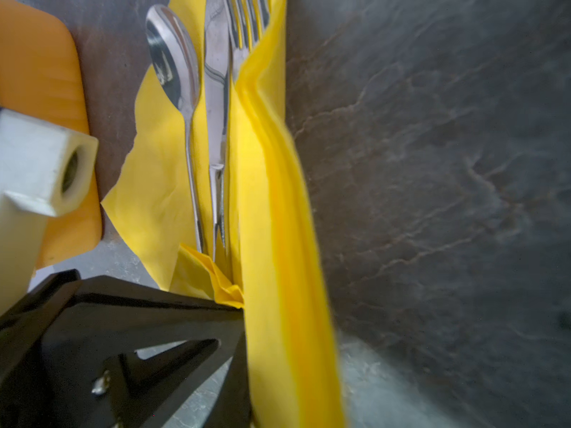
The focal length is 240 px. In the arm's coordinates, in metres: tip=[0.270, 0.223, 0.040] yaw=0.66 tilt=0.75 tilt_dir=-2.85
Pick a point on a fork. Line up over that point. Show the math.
Fork: at (248, 23)
Spot straight below the gripper: (290, 310)
Gap right in the image ≈ -0.023 m
Gap up in the image ≈ 0.118 m
Image right, in the arm's axes = (cos(yaw), sin(yaw)) = (cos(0.66), sin(0.66)) = (0.790, 0.613)
Image up, in the arm's axes = (-sin(yaw), cos(yaw)) = (-0.613, 0.790)
Move = gap right · image right + gap up · image up = -0.023 · (0.790, 0.613) + 0.118 · (-0.613, 0.790) = (-0.091, 0.079) m
Target = tip + move = (0.270, 0.223) + (-0.091, 0.079) = (0.179, 0.302) m
Length of the move = √((-0.091)² + 0.079²) = 0.121 m
Lined up before moving (within 0.02 m)? 0.121 ≥ 0.02, so no
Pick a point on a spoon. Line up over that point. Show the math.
Spoon: at (172, 49)
Spot straight below the gripper: (290, 310)
Gap right in the image ≈ -0.061 m
Gap up in the image ≈ 0.113 m
Image right, in the arm's axes = (cos(yaw), sin(yaw)) = (cos(0.66), sin(0.66)) = (0.790, 0.613)
Image up, in the arm's axes = (-sin(yaw), cos(yaw)) = (-0.613, 0.790)
Move = gap right · image right + gap up · image up = -0.061 · (0.790, 0.613) + 0.113 · (-0.613, 0.790) = (-0.117, 0.052) m
Target = tip + move = (0.270, 0.223) + (-0.117, 0.052) = (0.153, 0.275) m
Length of the move = √((-0.117)² + 0.052²) = 0.128 m
Lined up before moving (within 0.02 m)? 0.128 ≥ 0.02, so no
